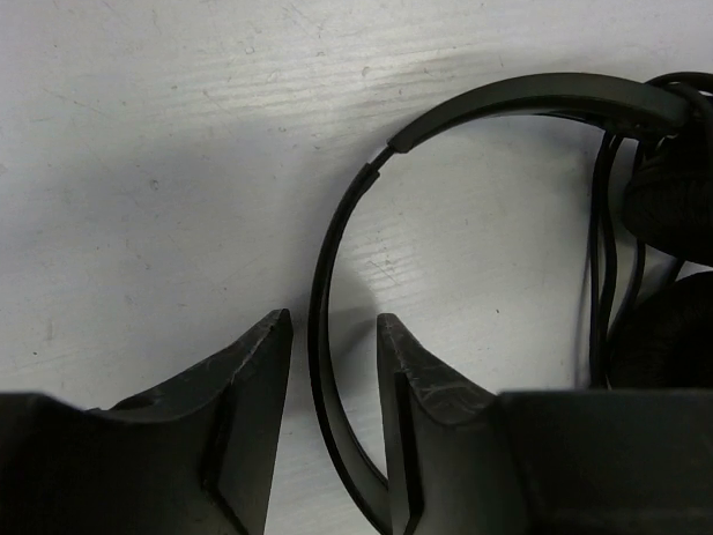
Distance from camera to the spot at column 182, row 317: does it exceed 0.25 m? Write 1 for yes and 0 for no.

0

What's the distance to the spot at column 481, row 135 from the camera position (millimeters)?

151 mm.

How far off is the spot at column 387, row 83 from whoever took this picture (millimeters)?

141 mm.

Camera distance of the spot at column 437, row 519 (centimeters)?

6.5 cm.

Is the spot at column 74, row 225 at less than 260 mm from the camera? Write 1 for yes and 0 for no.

1

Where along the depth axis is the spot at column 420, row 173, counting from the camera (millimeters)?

150 mm.

